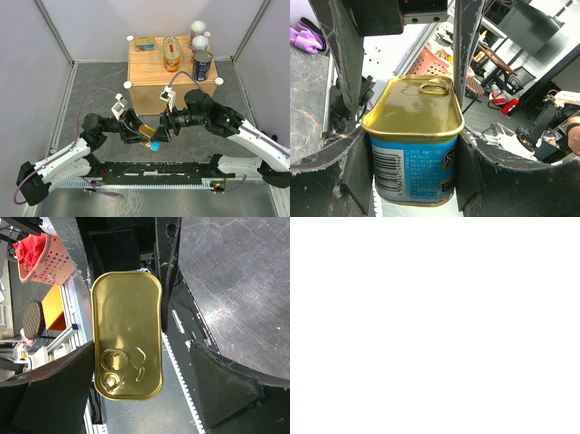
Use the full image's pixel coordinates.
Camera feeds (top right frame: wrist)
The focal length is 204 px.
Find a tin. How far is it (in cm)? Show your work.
Position in the image: (413, 124)
Endpoints: (370, 139), (456, 141)
Size in the image = sqrt((456 - 370)^2 + (141 - 139)^2) = 86 px
Actual size ≈ 4.3 cm
Distance = focal length * actual size / size in the image = 204 * 4.3 / 86 = 10.2 cm
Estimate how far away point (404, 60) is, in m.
0.858
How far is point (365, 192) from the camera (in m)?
0.107
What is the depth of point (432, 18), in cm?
18.4
